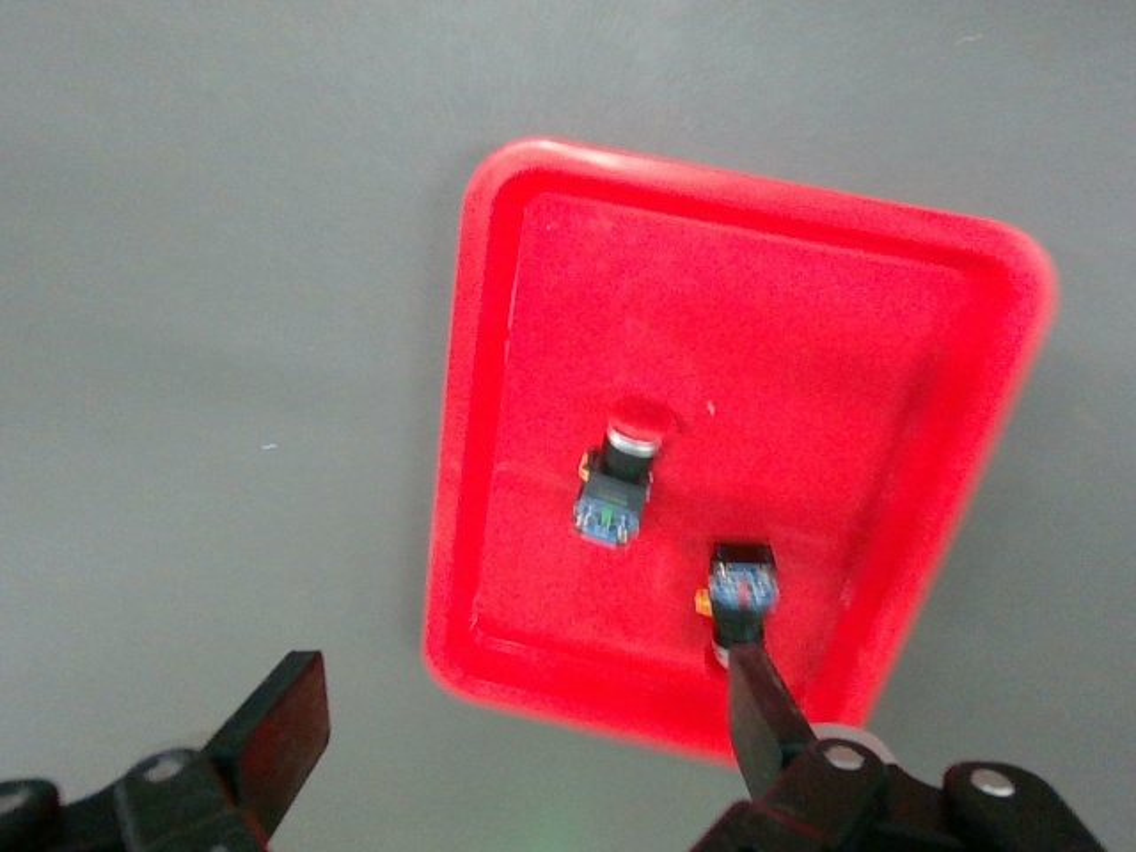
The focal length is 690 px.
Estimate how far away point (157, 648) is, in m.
0.50
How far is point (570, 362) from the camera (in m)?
0.37
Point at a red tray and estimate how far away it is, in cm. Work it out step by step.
Pixel: (531, 354)
Opposite edges: (442, 414), (960, 512)
Apparent size = √((960 − 442)² + (512 − 414)²) = 527 px
Actual size ≈ 26.8 cm
Distance = focal length × actual size ÷ apparent size = 690 × 26.8 ÷ 527 = 35.1 cm
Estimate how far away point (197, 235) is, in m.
0.37
